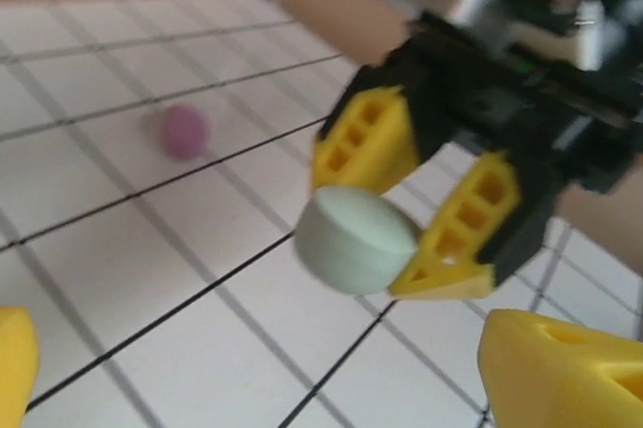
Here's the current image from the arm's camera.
[request] How far must I translate sideways so my jaws align with the small purple blob? Tell me briefly.
[reply] Roughly 65 millimeters to the left.
[request] Going 100 millimeters along the direction the fingers point: short of the small purple blob still? True or false?
[reply] true
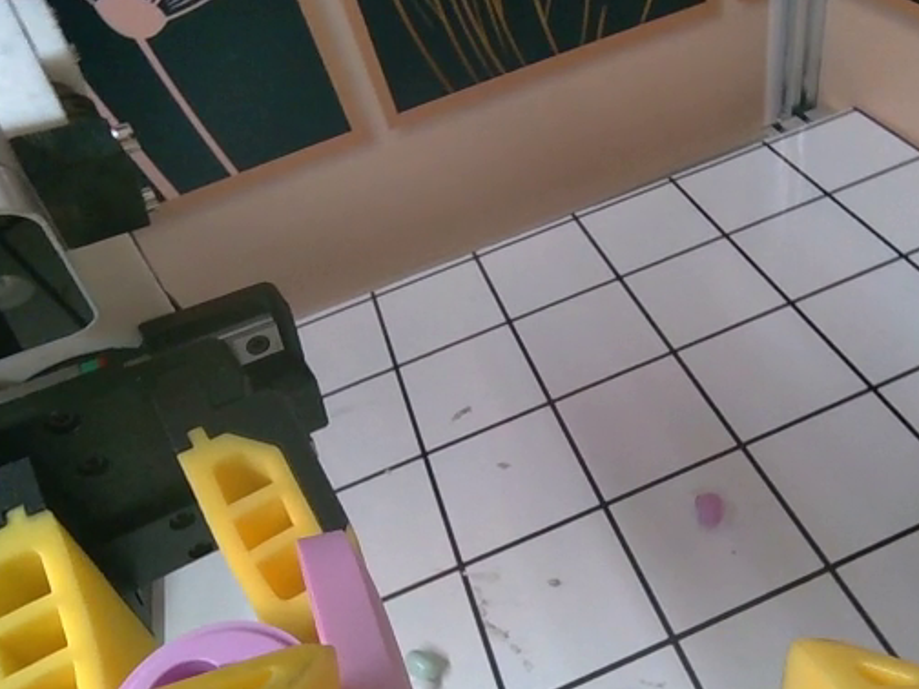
[request] How far must I translate sideways so my jaws align with the pale purple earbud at 708,509? Tell me briefly.
[reply] Roughly 96 millimeters to the right.
[request] Going 180 millimeters along the direction the fingers point: short of the pale purple earbud at 708,509 still? True or false?
[reply] true
